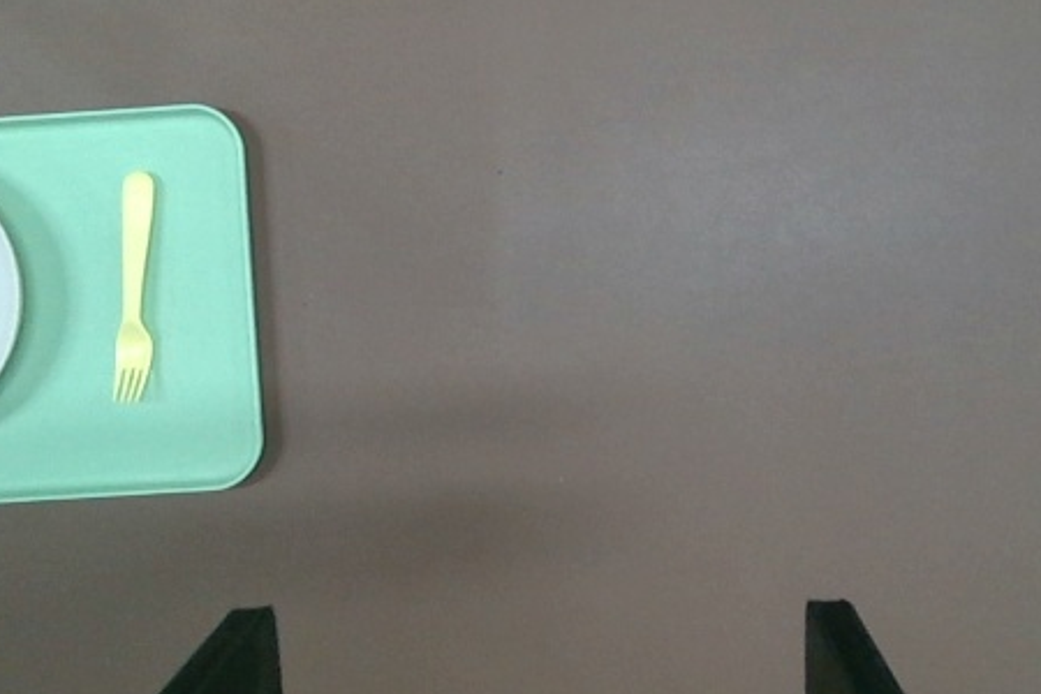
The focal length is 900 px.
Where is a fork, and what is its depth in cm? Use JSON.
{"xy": [130, 345], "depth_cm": 61.8}
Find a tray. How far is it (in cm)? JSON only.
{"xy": [49, 436], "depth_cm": 61.9}
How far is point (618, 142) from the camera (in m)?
0.618
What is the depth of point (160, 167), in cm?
61.8
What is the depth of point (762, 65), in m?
0.617
